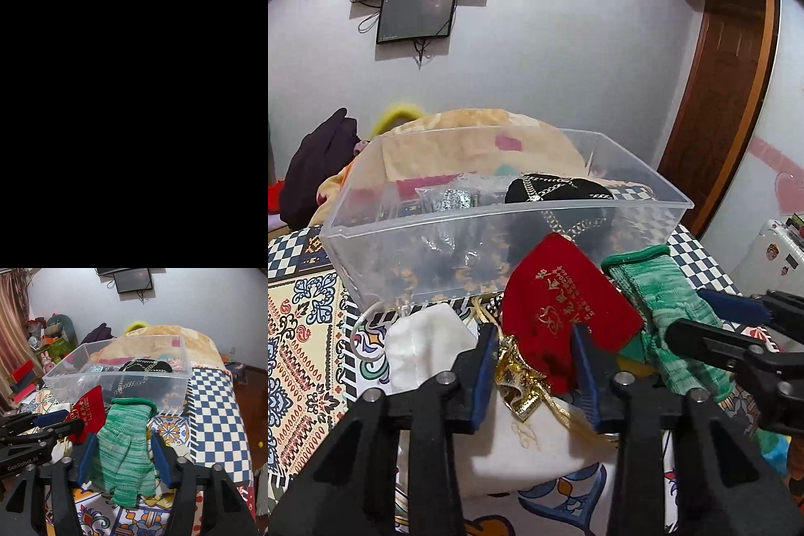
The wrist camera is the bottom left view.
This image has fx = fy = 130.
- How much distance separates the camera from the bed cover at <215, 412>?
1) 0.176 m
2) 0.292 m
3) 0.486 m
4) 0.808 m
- 1)
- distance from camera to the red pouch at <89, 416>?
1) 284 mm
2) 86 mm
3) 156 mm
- 3)
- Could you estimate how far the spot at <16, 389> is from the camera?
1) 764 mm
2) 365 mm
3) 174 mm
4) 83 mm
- 1)
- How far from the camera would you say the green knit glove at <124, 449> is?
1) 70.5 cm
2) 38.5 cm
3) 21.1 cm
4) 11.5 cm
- 4)
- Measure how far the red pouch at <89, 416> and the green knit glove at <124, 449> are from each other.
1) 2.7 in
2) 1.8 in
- 1)
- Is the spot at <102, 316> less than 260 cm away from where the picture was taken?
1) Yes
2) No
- 1)
